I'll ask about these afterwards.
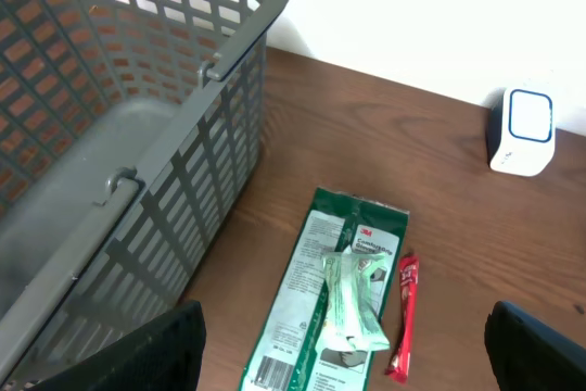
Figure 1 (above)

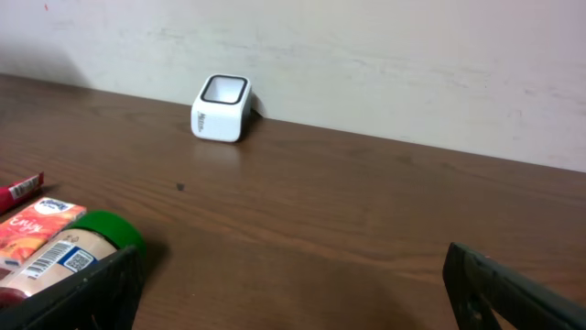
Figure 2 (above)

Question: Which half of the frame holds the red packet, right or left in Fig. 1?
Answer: right

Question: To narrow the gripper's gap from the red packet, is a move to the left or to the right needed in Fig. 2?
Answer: left

